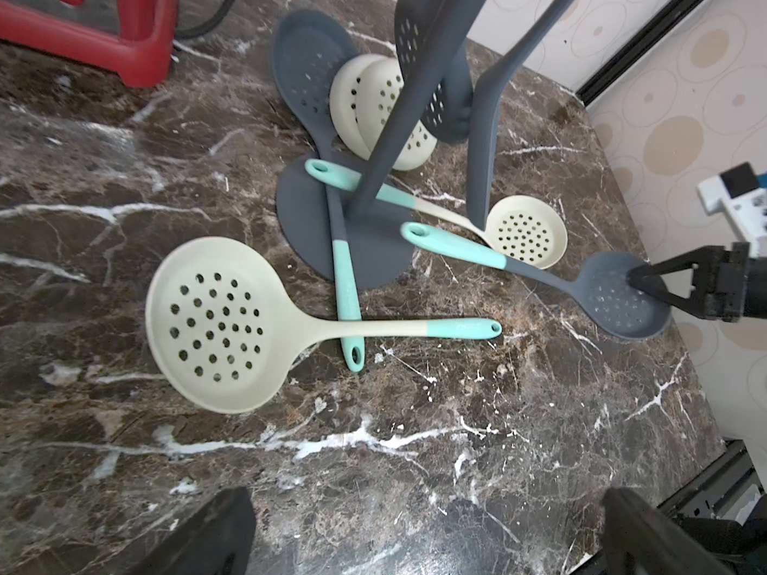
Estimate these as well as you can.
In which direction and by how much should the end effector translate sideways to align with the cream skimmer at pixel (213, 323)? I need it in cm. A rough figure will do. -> Left: 13 cm
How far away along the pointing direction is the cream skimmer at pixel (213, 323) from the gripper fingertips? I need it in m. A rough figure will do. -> 0.14 m
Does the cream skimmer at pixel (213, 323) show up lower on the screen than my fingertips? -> No
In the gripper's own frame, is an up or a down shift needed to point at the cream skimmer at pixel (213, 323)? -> Down
